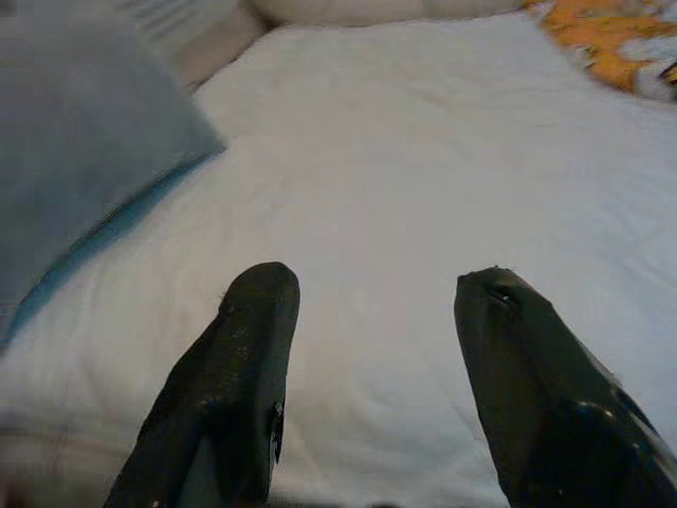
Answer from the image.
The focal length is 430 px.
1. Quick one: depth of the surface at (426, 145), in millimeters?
Approx. 582 millimeters
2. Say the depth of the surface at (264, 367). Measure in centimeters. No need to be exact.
Approx. 7 centimeters
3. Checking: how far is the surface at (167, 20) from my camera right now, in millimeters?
Approx. 850 millimeters
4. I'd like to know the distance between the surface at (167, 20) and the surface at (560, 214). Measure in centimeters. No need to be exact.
Approx. 82 centimeters
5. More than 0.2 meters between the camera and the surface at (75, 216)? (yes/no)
Yes
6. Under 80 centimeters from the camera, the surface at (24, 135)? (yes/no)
Yes
